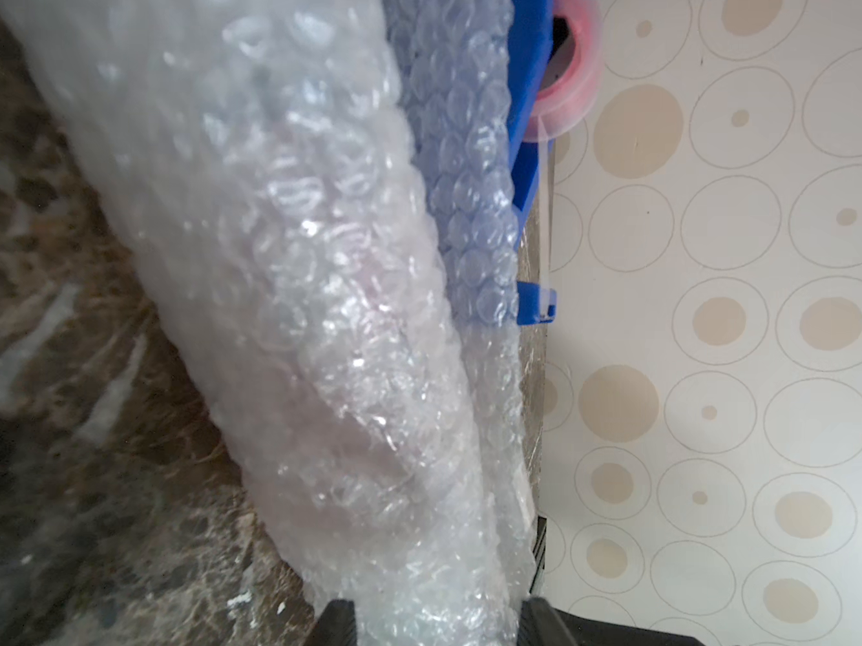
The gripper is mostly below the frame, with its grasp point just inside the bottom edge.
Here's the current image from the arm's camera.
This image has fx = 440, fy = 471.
How far ahead, along the approach direction, is the pink-cored tape roll from the gripper fingers, in cm? No need to be exact. Write numbers in words.
eleven centimetres
Determine how far the end effector tips are from the bubble wrap at 220,97. Measure in cm. No need to be exact. Write numbers in words.
ten centimetres
Check: the pink-cored tape roll lies to the left of the end effector? (yes/no)
no
Which vertical adjustment, up or down in the camera picture, aims the jaws straight at the pink-cored tape roll?
up
